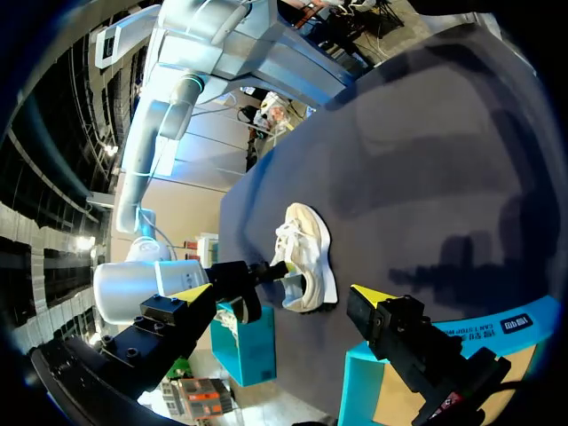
The distance separating point 268,366 and the shoe @ 305,253 is roughly 47.7 centimetres.
Seen from the camera, point 166,210 lies at a depth of 197.1 centimetres.
Point 268,366 appears at a camera distance of 51.2 centimetres.
From point 166,210 to point 178,204 it is 18.0 centimetres.
Relative to the camera, the shoe @ 305,253 sits at a depth of 40.9 centimetres.
Seen from the camera, of point 435,272 and point 178,204 the further one is point 178,204.
In the depth comparison of point 165,156 and point 371,256, the closer one is point 371,256.
Straight-line distance, point 371,256 to point 165,156: 214.2 centimetres.
